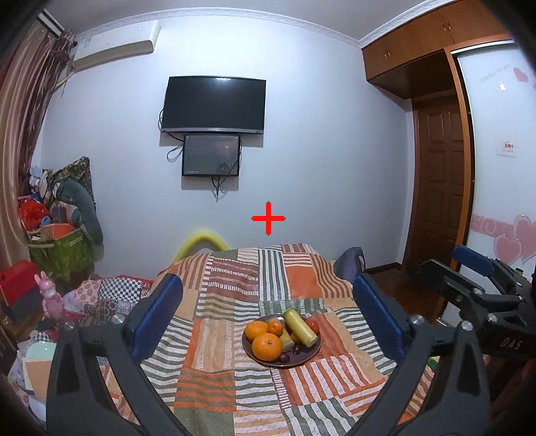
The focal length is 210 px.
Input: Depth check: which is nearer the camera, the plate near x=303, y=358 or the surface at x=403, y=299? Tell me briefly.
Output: Going with the plate near x=303, y=358.
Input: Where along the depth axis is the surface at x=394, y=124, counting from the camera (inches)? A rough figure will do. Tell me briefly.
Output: The surface at x=394, y=124 sits about 67 inches away.
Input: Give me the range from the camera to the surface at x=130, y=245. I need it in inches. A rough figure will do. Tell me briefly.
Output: Its depth is about 51 inches.
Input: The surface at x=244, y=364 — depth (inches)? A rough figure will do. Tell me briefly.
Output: Depth: 14 inches.
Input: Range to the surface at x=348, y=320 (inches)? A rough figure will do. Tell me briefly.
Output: About 19 inches from the camera.
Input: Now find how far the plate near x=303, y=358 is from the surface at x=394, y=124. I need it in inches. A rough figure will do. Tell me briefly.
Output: I get 88 inches.
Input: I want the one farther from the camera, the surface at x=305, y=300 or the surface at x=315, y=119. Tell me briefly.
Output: the surface at x=315, y=119
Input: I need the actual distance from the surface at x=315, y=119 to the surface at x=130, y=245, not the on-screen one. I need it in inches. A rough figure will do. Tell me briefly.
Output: Around 68 inches, point to point.
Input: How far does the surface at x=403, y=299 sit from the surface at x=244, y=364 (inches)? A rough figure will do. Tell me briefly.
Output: About 66 inches, straight-line.
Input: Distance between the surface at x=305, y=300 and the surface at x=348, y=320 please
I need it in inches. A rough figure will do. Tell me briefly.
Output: About 7 inches.
